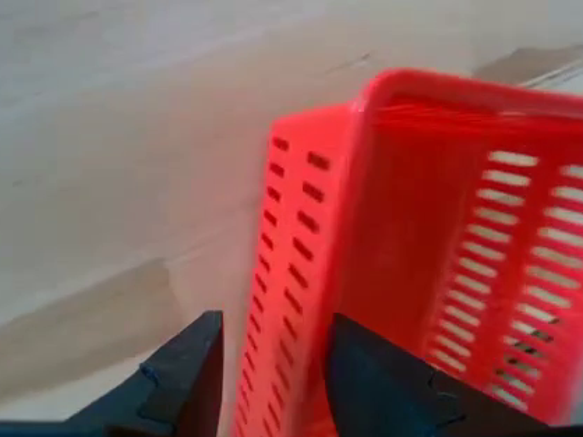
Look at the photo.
**Question:** My fingers vs the red basket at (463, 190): how far apart, left to right? A rough figure will do.
**Answer:** Right: 8 centimeters

**Question:** Tell me whether the jaws would still fall short of the red basket once pushed 4 centimeters along their axis. True or false?
**Answer:** True

**Question:** Wrist camera view: which way, up or down, to aim the gripper at the red basket?
**Answer:** Up

